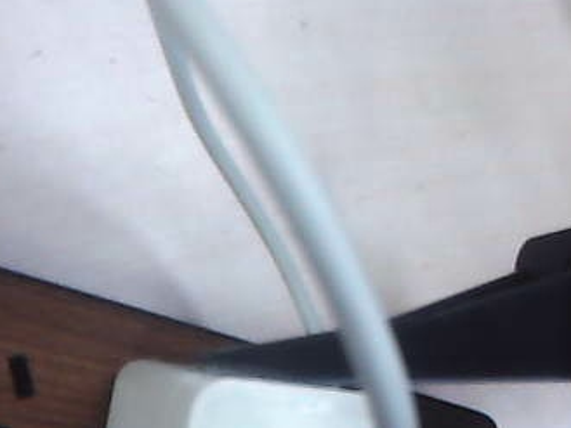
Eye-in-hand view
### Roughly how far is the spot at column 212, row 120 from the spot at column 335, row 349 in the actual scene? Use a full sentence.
The segment joining the spot at column 212, row 120 and the spot at column 335, row 349 has a length of 0.100 metres.

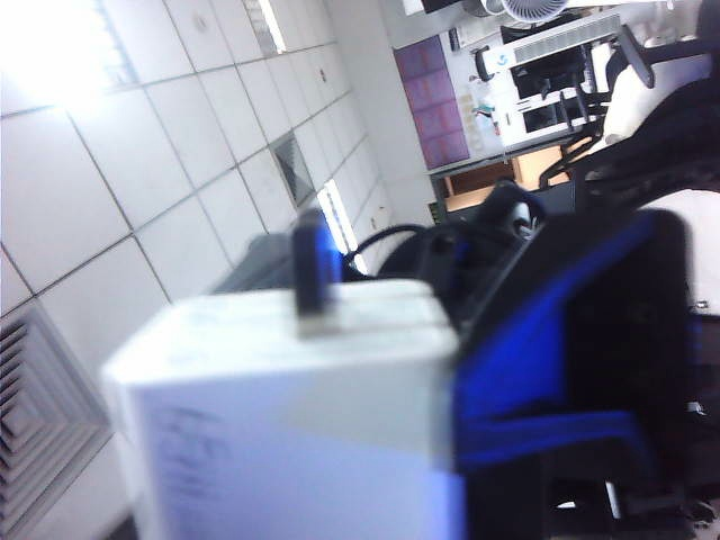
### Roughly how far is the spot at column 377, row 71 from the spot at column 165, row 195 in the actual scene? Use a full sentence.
The segment joining the spot at column 377, row 71 and the spot at column 165, row 195 has a length of 3.382 metres.

